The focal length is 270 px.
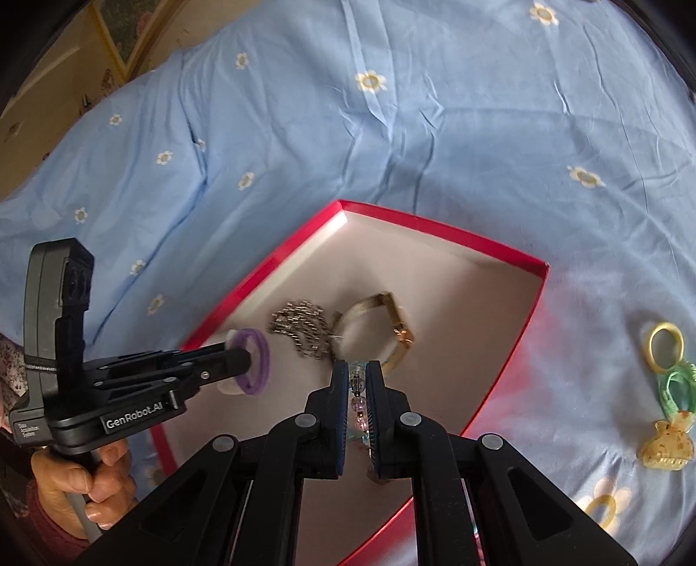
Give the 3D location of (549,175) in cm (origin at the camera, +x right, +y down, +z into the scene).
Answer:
(21.0, -13.2, 20.8)

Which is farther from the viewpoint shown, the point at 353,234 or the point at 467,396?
the point at 353,234

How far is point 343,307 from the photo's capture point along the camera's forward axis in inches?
8.34

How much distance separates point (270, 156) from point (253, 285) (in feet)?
1.197

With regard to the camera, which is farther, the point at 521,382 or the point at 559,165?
the point at 559,165

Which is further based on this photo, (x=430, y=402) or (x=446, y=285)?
(x=446, y=285)

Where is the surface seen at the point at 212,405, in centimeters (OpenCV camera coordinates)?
(-12.0, 9.1, 19.1)

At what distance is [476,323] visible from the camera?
0.533 feet

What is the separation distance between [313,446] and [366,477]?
8.4 cm

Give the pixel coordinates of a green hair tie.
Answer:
(679, 388)

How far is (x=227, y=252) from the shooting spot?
1.170ft

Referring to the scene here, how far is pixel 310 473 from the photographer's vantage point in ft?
0.202

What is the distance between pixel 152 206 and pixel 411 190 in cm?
65.5

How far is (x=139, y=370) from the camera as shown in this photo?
0.478 feet

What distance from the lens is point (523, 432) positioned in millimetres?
112

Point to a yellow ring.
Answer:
(664, 346)

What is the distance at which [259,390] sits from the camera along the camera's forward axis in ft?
0.599

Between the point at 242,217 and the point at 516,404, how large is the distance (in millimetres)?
452

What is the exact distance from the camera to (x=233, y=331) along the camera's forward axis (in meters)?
0.179
